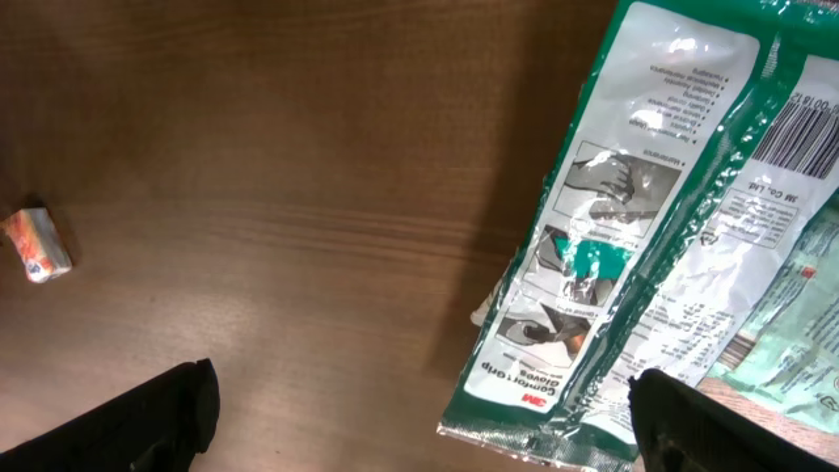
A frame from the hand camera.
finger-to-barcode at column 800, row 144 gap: 0.224 m
